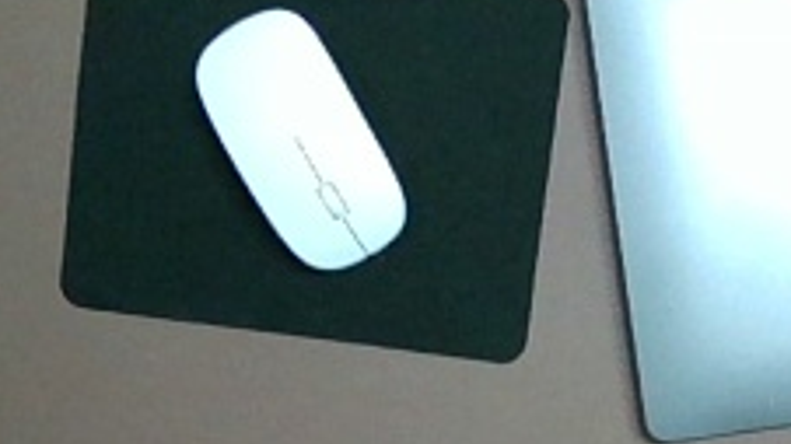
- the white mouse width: 6 cm
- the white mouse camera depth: 57 cm
